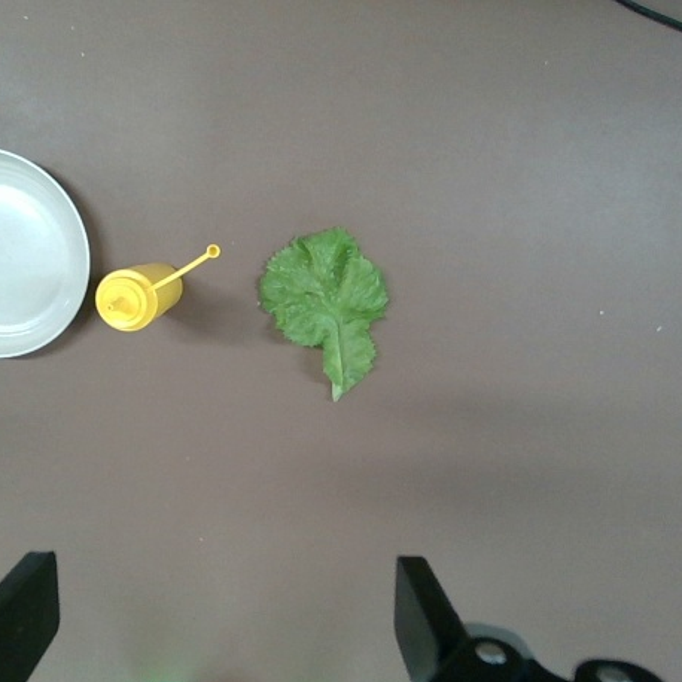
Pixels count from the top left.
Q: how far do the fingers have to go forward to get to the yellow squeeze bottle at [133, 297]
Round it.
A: Around 28 cm
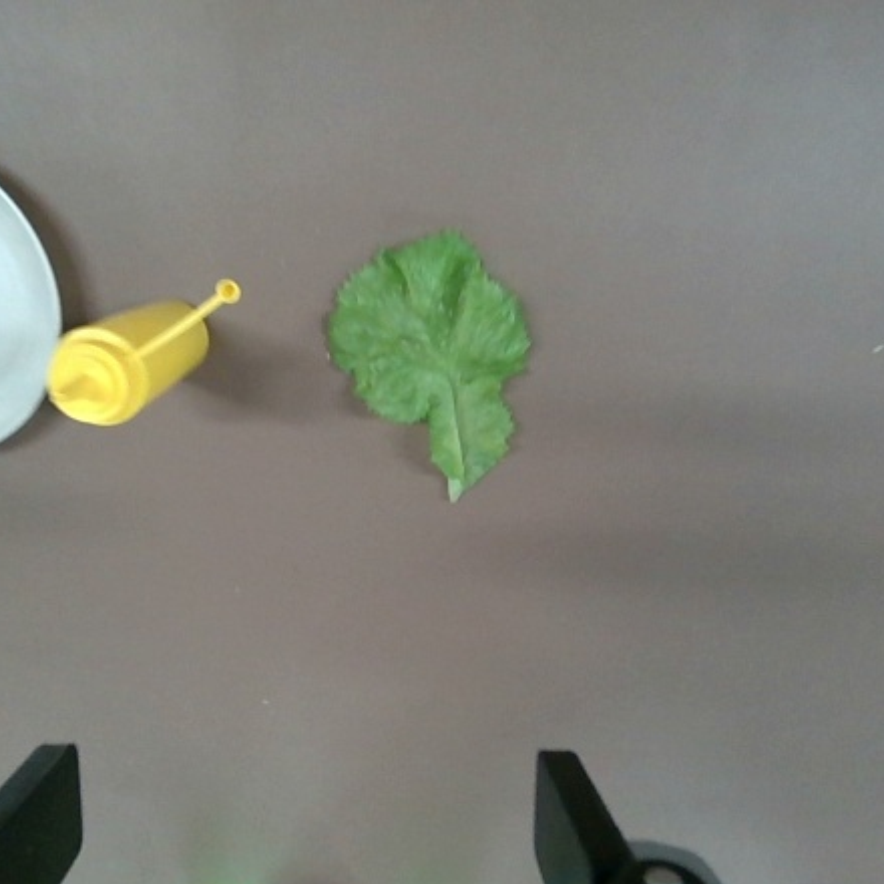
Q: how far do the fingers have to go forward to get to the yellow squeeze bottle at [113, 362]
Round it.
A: Around 21 cm
